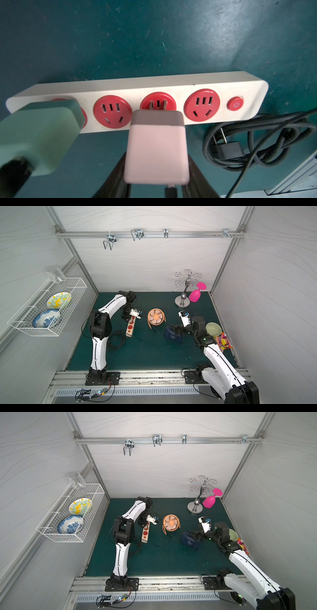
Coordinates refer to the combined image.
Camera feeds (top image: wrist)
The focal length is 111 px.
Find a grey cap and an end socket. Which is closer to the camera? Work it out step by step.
Grey cap: at (157, 118), depth ~ 8.2 cm
End socket: at (85, 115), depth ~ 10.9 cm
Comparison: 8.2 < 10.9
Closer to the camera: grey cap
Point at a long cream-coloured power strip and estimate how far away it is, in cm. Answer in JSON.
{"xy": [171, 85], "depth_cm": 10.3}
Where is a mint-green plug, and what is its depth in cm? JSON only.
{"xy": [43, 133], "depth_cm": 6.7}
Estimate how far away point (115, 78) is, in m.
0.120
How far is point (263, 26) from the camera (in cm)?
10.7
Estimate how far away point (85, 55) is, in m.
0.106
